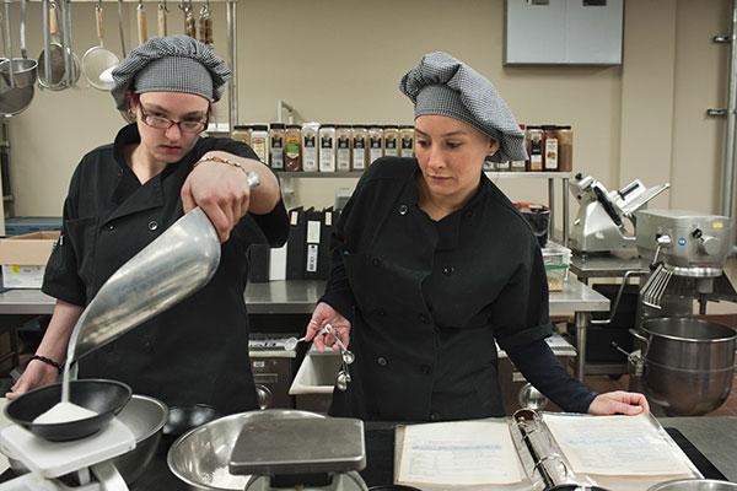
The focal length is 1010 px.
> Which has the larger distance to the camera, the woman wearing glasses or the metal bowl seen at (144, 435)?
the woman wearing glasses
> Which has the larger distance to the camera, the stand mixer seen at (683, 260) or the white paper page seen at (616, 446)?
the stand mixer
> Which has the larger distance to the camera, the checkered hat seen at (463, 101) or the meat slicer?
the meat slicer
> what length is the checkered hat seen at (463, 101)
0.9ft
